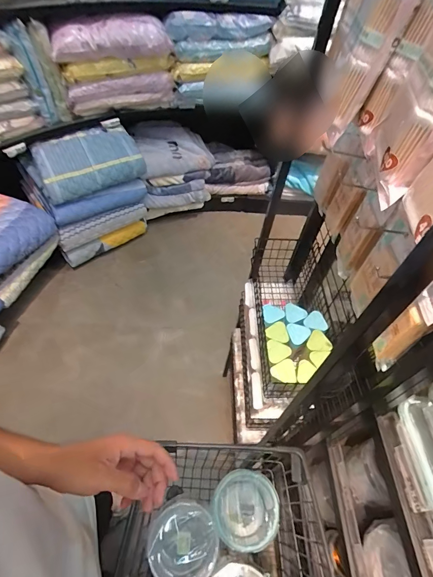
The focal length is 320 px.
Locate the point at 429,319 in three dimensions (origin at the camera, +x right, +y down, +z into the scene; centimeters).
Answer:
(25.2, 3.6, 37.9)

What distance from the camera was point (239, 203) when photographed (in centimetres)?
218.5

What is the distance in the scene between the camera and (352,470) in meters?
0.710

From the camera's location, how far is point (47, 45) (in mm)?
1137

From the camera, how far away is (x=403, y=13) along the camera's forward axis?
1.117 feet

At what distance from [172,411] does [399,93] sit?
139.7 centimetres

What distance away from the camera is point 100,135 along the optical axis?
5.096 ft

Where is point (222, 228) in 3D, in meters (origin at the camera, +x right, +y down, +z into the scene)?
(0.043, -0.401, 2.156)

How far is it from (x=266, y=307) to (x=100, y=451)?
1.543 feet

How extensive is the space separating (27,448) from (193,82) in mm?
1692

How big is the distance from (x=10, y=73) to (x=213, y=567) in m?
1.744

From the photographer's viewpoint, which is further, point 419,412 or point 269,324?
point 269,324

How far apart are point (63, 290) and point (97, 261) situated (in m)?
0.254

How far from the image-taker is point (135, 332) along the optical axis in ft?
5.235

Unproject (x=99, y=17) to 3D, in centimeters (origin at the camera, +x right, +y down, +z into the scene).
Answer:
(-42.6, -98.1, 116.2)

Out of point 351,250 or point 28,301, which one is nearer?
point 351,250

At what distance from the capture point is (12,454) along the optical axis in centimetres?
34.7

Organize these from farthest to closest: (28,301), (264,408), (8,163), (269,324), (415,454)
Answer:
(28,301)
(8,163)
(264,408)
(269,324)
(415,454)

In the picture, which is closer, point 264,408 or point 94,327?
point 264,408

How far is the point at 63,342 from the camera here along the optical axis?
5.078 feet

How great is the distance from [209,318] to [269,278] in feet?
3.084

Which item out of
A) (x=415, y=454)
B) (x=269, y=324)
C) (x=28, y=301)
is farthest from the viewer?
(x=28, y=301)

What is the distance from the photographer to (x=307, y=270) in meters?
0.882
